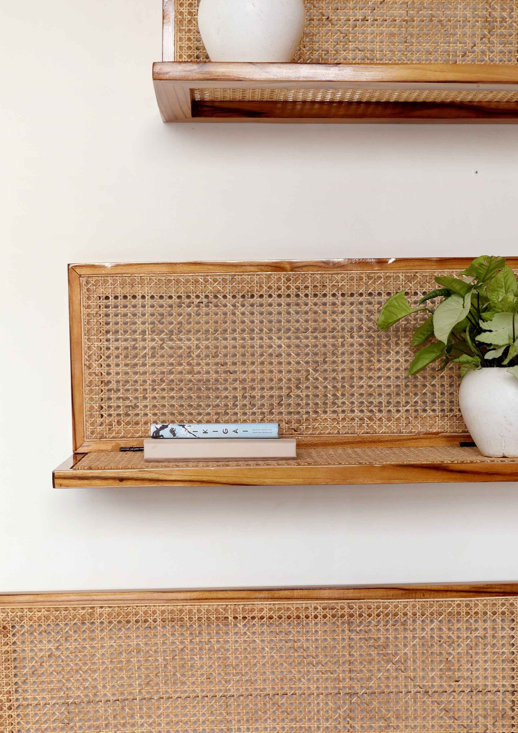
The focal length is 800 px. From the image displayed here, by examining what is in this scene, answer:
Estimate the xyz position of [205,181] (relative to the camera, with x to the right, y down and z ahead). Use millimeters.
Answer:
(-90, -308, 1342)

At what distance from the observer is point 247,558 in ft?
4.42

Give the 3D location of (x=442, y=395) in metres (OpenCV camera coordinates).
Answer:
(0.31, 0.05, 1.34)

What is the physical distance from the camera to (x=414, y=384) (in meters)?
1.33

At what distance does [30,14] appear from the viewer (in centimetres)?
133

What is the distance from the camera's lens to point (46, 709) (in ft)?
4.35

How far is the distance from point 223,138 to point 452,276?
446 millimetres

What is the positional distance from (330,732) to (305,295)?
733 millimetres

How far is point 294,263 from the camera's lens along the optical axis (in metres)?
1.32

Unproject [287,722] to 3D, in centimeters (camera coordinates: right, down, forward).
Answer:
(5, 60, 133)

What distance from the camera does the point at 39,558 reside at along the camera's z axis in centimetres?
134

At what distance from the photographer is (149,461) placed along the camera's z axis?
1.21 meters

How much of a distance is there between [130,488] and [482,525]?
604 millimetres

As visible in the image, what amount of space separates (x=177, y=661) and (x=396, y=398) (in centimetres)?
57

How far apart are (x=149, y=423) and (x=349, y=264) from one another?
1.38 ft

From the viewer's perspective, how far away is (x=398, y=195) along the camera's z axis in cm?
135

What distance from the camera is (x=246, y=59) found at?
1150 mm

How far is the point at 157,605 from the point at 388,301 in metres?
0.63
